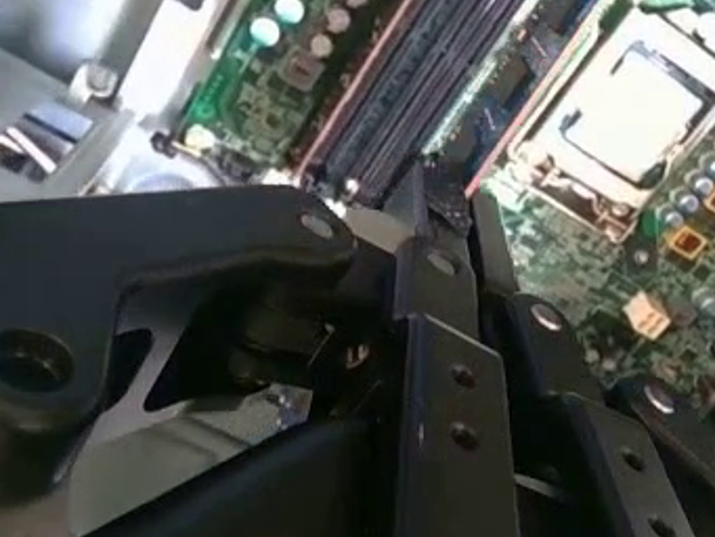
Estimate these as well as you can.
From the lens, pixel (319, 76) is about 0.254 meters away.
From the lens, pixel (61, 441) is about 0.069 meters away.
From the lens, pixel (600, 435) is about 0.093 meters away.
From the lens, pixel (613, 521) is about 0.080 meters away.
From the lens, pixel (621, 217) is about 0.274 meters away.
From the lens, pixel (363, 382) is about 0.101 meters away.
